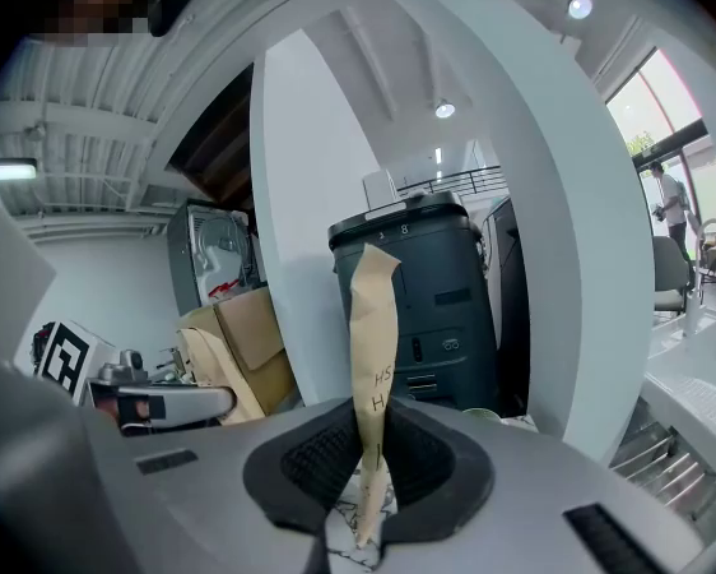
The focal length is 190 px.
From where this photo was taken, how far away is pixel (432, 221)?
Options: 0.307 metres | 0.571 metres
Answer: 0.571 metres
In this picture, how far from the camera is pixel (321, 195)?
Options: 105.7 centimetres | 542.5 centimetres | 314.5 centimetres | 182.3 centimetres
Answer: 105.7 centimetres
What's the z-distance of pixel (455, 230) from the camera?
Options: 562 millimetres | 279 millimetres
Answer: 562 millimetres
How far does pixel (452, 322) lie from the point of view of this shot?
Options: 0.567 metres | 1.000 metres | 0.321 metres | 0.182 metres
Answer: 0.567 metres
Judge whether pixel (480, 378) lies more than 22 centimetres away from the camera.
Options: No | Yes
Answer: Yes
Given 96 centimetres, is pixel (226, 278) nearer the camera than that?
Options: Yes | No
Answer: No
